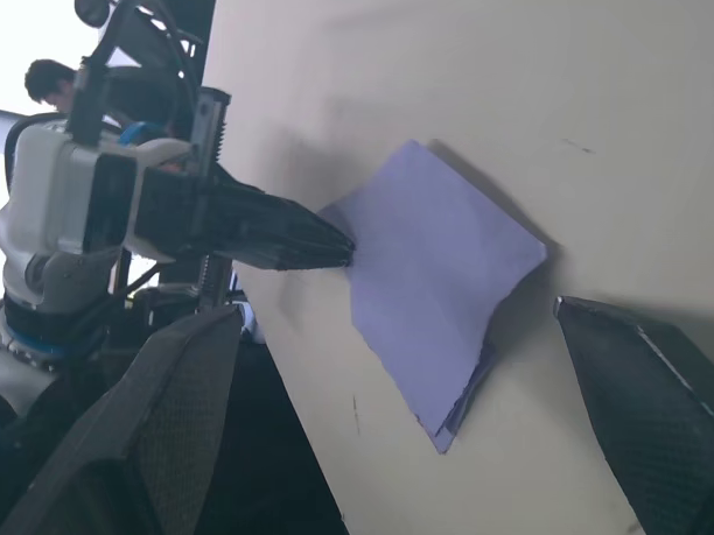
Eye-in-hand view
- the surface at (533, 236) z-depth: 11.9 cm
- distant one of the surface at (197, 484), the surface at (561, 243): the surface at (561, 243)
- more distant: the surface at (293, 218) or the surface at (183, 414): the surface at (293, 218)
